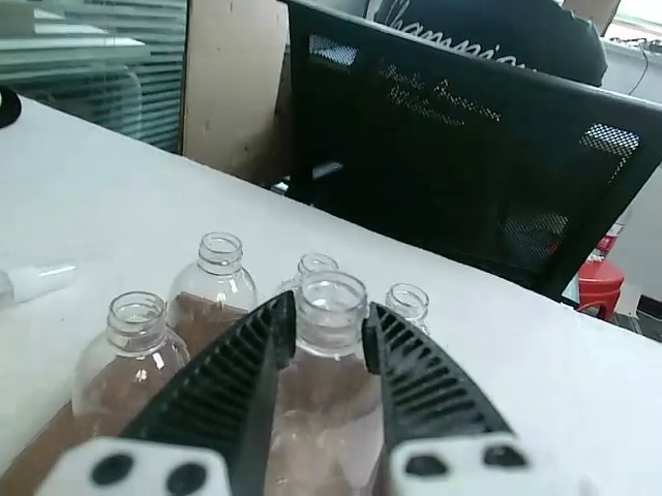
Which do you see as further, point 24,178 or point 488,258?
point 488,258

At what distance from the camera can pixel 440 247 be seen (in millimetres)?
750

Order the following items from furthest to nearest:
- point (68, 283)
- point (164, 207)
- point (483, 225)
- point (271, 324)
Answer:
point (483, 225) → point (164, 207) → point (68, 283) → point (271, 324)

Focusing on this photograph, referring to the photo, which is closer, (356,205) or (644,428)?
(644,428)

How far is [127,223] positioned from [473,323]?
335 mm

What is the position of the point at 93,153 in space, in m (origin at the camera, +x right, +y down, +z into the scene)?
(-0.288, -0.111, 0.546)

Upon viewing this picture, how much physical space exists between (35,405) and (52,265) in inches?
4.91

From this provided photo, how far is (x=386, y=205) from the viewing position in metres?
0.748

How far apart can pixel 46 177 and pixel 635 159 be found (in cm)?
66.2

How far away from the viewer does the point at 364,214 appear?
777mm

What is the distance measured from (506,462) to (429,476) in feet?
0.042

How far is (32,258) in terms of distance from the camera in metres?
0.351

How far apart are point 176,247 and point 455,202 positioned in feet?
1.395

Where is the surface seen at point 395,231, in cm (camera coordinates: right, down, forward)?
(9.1, -2.7, 76.8)

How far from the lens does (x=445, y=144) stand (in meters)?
0.652

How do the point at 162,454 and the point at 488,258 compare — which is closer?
the point at 162,454

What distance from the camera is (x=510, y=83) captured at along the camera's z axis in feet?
1.907

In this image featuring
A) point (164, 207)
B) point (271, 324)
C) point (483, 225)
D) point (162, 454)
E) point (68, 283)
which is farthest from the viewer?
point (483, 225)

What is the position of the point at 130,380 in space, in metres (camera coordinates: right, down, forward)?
(-0.080, 0.050, 0.178)

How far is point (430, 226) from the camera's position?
0.735 m

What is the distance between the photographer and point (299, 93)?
0.714 metres

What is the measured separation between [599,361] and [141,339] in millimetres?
408

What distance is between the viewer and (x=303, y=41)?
26.28 inches
